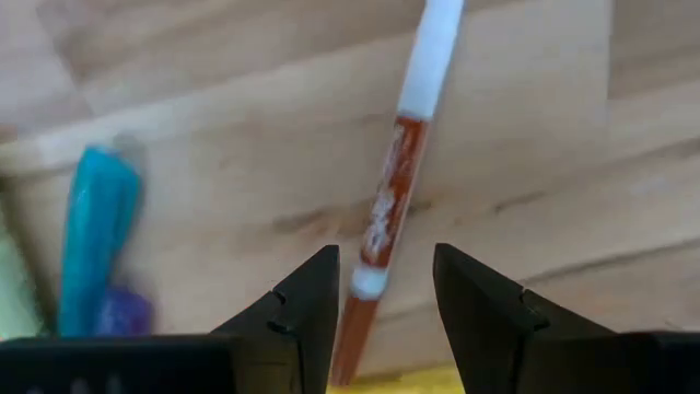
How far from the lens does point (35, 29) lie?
93 mm

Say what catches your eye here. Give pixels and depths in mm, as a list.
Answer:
- white-and-red marker pen (399, 164): 110 mm

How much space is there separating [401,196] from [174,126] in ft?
0.237

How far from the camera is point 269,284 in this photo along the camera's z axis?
129mm

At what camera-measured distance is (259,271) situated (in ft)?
0.414

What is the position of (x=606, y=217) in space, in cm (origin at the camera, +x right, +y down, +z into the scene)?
(8.6, 0.6, 11.9)

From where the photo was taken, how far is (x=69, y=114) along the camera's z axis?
102 mm

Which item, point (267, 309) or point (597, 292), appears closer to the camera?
point (267, 309)

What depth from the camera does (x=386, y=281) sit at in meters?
0.128

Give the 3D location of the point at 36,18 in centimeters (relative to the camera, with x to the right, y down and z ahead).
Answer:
(-8.3, -4.7, 9.2)

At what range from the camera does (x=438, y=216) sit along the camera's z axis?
0.388ft

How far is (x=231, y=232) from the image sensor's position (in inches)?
4.70

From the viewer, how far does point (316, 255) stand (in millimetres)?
97

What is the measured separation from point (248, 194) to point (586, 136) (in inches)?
4.20

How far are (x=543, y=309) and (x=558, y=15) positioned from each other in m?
0.078

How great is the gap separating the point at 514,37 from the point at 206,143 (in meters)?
0.093

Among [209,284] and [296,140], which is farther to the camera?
[209,284]

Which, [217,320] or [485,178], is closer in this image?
[485,178]
